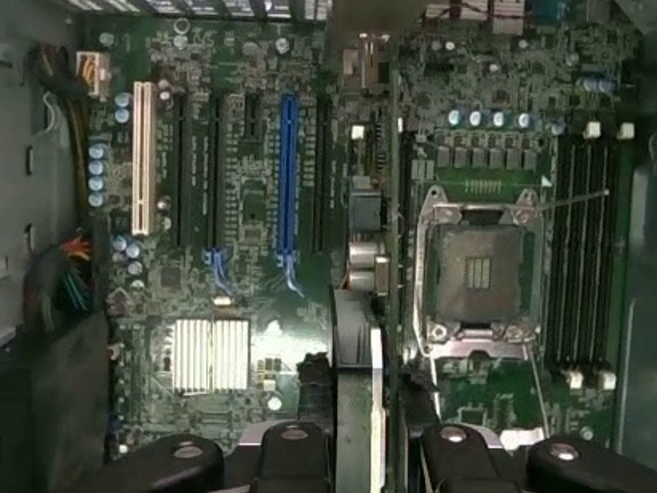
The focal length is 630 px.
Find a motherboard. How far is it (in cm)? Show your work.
Position in the image: (438, 173)
Edge pixels: (103, 233), (627, 218)
Span in pixels = √((627 − 103)² + (233 − 218)²) = 524 px
Actual span ≈ 31.0 cm
Depth = focal length × actual span ÷ span in pixels = 630 × 31.0 ÷ 524 = 37.3 cm
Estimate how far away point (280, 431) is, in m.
0.108
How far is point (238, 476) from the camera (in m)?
0.100
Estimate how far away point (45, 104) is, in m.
0.317
